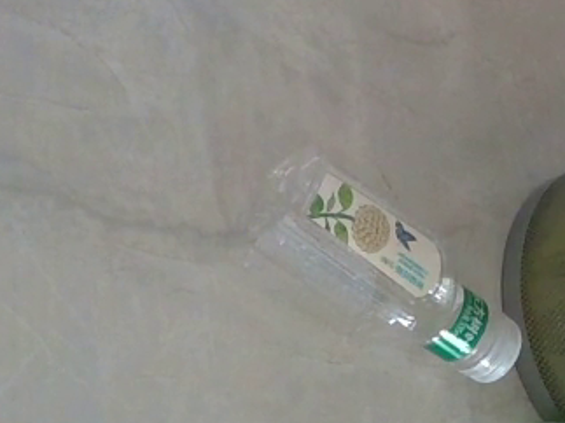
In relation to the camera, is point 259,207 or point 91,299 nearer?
point 91,299

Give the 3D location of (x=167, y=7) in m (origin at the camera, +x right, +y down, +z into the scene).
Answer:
(-0.062, -0.111, 0.375)

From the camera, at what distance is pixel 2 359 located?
0.969 feet

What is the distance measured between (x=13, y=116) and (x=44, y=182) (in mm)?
34

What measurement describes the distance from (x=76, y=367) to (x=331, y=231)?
12.7 centimetres

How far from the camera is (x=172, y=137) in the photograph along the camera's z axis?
35.7 centimetres

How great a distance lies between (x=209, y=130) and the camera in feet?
1.207

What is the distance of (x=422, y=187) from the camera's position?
0.427m

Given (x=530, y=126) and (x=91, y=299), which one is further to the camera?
(x=530, y=126)

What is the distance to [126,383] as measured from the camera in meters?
0.316

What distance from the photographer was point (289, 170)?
384mm

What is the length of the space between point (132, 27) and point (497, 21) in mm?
284

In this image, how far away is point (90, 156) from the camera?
33.5 centimetres

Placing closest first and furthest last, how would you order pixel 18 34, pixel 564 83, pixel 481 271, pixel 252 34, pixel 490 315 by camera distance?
pixel 18 34, pixel 490 315, pixel 252 34, pixel 481 271, pixel 564 83

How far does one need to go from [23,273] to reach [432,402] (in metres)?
0.230

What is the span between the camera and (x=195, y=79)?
372 mm

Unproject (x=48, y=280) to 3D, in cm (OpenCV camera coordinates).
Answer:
(-10.3, 3.0, 31.2)

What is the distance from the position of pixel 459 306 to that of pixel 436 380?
0.209 feet

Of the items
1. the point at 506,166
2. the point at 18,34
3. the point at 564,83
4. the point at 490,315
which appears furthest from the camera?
the point at 564,83

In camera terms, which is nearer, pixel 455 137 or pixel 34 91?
pixel 34 91

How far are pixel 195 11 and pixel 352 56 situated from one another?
104 mm

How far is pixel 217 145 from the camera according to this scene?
36.8 cm

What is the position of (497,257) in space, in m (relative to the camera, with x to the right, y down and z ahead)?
(0.142, 0.031, 0.443)
